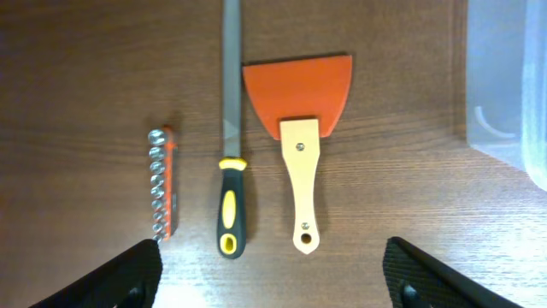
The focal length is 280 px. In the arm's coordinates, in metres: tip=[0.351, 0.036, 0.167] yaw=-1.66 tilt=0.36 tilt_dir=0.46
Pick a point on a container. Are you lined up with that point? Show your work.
Container: at (506, 98)
Where the gripper would land: (307, 165)
Gap right in the image ≈ 0.163 m
Gap up in the image ≈ 0.061 m
Image right, in the arm's axes = (cos(yaw), sin(yaw)) = (cos(-1.66), sin(-1.66)) = (-0.089, -0.996)
Image up, in the arm's axes = (-sin(yaw), cos(yaw)) = (0.996, -0.089)
Move = gap right * image right + gap up * image up = 0.163 * (-0.089, -0.996) + 0.061 * (0.996, -0.089) = (0.046, -0.168) m
New position = tip + move = (0.351, 0.036) + (0.046, -0.168) = (0.397, -0.132) m
Distance to move = sqrt(0.046^2 + (-0.168)^2) = 0.174 m
Lined up (within 0.02 m)? 0.174 >= 0.02, so no
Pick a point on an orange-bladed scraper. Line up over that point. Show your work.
Orange-bladed scraper: at (297, 89)
Where the gripper would land: (307, 165)
Gap right in the image ≈ -0.011 m
Gap up in the image ≈ 0.068 m
Image right, in the arm's axes = (cos(yaw), sin(yaw)) = (cos(-1.66), sin(-1.66)) = (-0.089, -0.996)
Image up, in the arm's axes = (-sin(yaw), cos(yaw)) = (0.996, -0.089)
Move = gap right * image right + gap up * image up = -0.011 * (-0.089, -0.996) + 0.068 * (0.996, -0.089) = (0.069, 0.005) m
New position = tip + move = (0.351, 0.036) + (0.069, 0.005) = (0.420, 0.041) m
Distance to move = sqrt(0.069^2 + 0.005^2) = 0.069 m
Already lined up (within 0.02 m)? 0.069 >= 0.02, so no
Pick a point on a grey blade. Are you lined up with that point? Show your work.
Grey blade: at (232, 15)
Where the gripper would land: (307, 165)
Gap right in the image ≈ -0.072 m
Gap up in the image ≈ 0.136 m
Image right, in the arm's axes = (cos(yaw), sin(yaw)) = (cos(-1.66), sin(-1.66)) = (-0.089, -0.996)
Image up, in the arm's axes = (-sin(yaw), cos(yaw)) = (0.996, -0.089)
Move = gap right * image right + gap up * image up = -0.072 * (-0.089, -0.996) + 0.136 * (0.996, -0.089) = (0.142, 0.060) m
New position = tip + move = (0.351, 0.036) + (0.142, 0.060) = (0.493, 0.096) m
Distance to move = sqrt(0.142^2 + 0.060^2) = 0.154 m
Lined up (within 0.02 m)? 0.154 >= 0.02, so no
